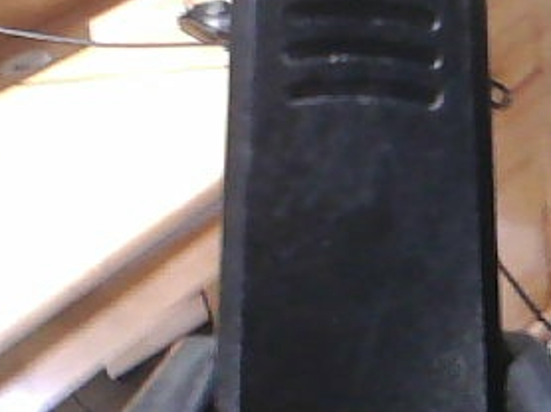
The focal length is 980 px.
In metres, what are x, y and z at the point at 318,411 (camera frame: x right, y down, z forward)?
(0.005, 0.022, 0.107)

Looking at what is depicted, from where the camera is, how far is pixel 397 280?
0.113m

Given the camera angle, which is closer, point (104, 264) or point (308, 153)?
point (308, 153)

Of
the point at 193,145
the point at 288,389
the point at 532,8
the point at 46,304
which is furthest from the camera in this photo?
the point at 532,8

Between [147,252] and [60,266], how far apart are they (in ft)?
0.275

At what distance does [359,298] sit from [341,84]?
2.9 centimetres

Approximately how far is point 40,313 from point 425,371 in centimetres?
76.3

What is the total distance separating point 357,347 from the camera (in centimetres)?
11.0

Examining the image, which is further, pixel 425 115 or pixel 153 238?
pixel 153 238

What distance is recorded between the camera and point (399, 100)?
0.124 meters

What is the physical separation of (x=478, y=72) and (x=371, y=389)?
0.045 meters

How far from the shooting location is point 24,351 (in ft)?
2.774

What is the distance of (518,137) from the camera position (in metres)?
1.314

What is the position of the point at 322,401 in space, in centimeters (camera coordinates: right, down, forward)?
(0.5, 2.1, 10.7)

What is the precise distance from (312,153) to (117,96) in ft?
3.322

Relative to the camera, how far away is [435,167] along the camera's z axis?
0.119m

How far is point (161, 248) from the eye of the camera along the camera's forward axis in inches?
36.44

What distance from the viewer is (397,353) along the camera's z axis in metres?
0.109

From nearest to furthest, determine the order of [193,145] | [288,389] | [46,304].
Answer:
[288,389] < [46,304] < [193,145]

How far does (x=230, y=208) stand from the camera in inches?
4.64

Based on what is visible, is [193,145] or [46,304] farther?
[193,145]

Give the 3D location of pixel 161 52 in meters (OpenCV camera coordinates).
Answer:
(-0.134, -0.182, 1.166)
